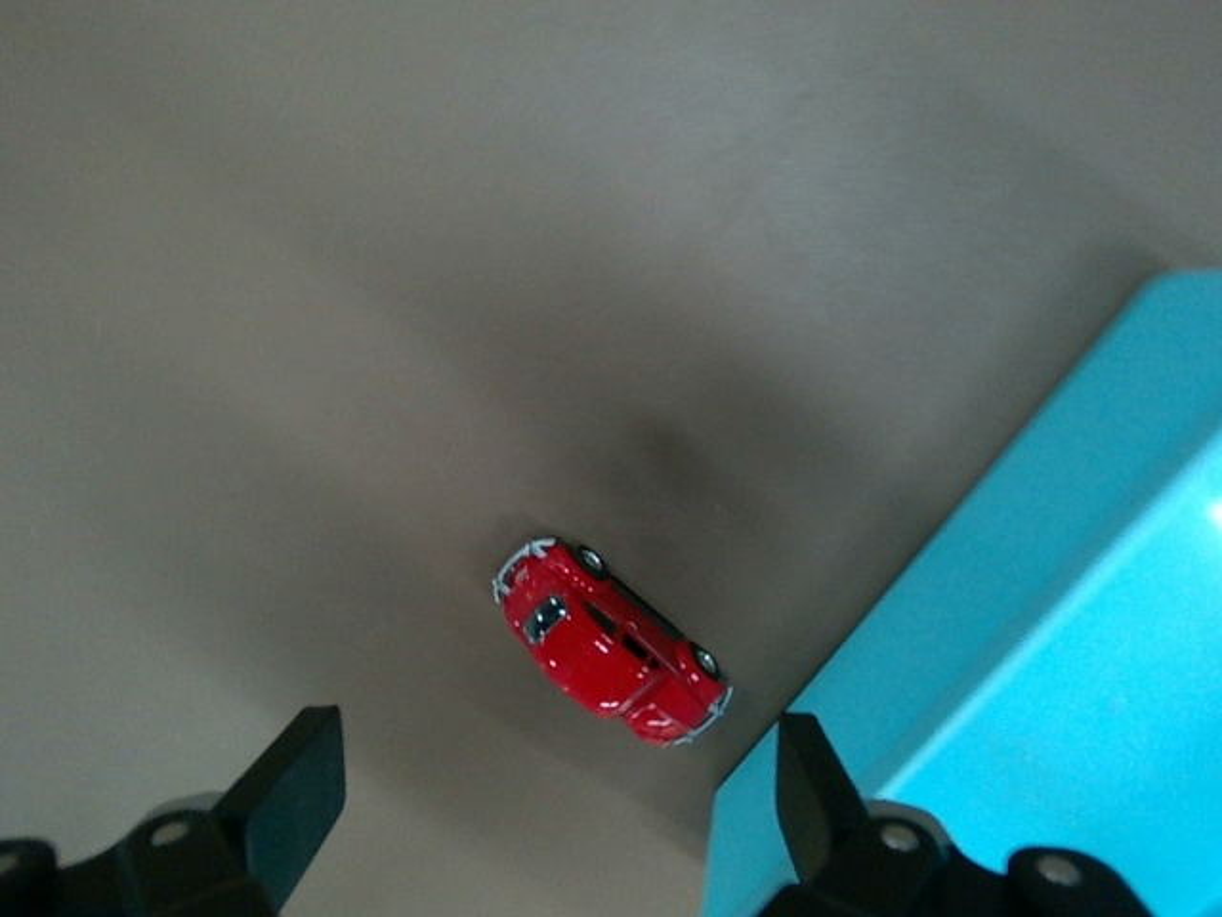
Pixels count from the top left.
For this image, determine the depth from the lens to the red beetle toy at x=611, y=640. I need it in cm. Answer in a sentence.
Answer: The distance between the lens and the red beetle toy at x=611, y=640 is 29.8cm.
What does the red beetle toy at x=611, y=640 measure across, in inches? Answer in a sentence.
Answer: To fit around the red beetle toy at x=611, y=640, the fingers should spread 2.0in.
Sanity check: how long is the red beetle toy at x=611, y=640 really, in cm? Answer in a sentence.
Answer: The longest side of the red beetle toy at x=611, y=640 is approximately 11.1cm.
